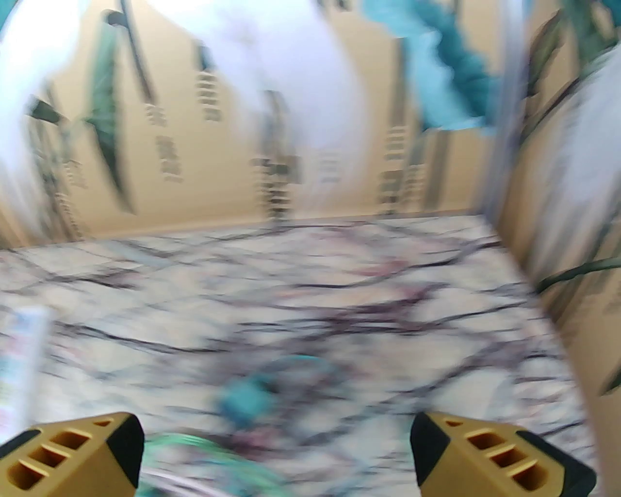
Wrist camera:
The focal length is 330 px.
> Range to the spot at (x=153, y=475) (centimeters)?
24.1 cm.
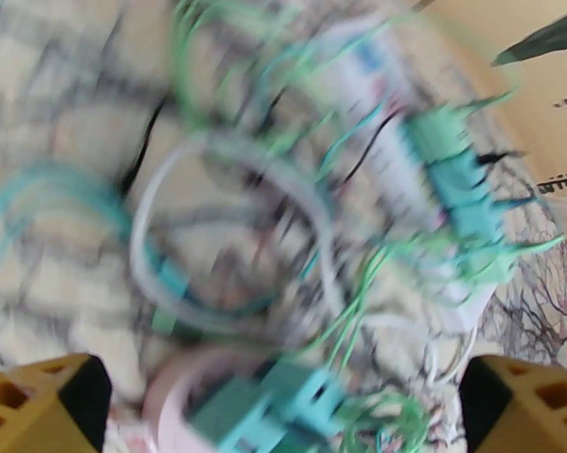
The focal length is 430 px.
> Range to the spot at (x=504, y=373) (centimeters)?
7.9 cm.
